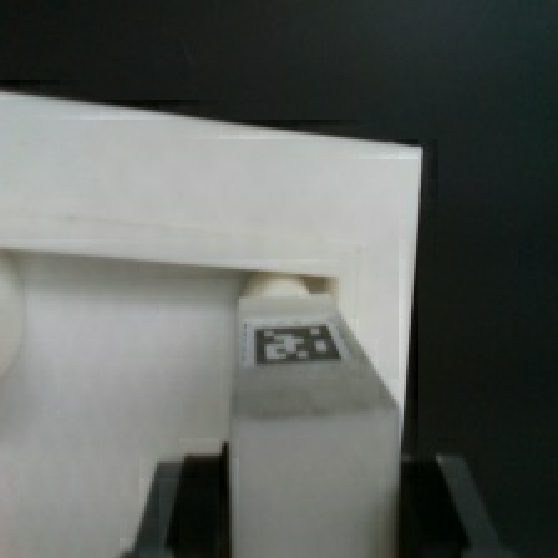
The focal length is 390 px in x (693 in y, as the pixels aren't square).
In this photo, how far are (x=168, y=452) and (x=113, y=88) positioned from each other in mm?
84

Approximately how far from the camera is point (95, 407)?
0.520ft

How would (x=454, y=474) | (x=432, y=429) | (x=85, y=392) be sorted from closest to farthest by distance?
1. (x=454, y=474)
2. (x=85, y=392)
3. (x=432, y=429)

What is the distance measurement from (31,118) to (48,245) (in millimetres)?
22

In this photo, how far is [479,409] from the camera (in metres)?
0.181

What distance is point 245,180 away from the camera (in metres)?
0.129

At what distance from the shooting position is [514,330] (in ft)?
0.584

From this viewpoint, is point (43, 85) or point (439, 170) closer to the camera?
point (43, 85)

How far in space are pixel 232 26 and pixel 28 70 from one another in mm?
75

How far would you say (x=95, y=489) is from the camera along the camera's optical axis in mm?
163

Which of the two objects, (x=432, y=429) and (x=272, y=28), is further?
(x=432, y=429)

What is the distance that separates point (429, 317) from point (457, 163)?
0.127 feet

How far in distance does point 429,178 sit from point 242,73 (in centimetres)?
8.1

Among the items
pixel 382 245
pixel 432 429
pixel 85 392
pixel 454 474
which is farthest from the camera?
pixel 432 429

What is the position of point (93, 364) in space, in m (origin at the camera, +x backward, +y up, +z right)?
(-0.156, -0.020, -0.075)

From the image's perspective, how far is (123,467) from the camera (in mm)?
163

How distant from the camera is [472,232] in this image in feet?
0.559

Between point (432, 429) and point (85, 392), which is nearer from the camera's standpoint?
point (85, 392)

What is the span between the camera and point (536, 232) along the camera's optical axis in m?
0.174

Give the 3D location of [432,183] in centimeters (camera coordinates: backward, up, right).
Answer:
(-16.6, 2.2, 6.3)

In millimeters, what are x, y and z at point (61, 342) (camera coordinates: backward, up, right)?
(-154, -15, -87)

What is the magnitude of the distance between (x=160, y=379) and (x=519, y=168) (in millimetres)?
159

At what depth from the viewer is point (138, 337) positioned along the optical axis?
15.7cm
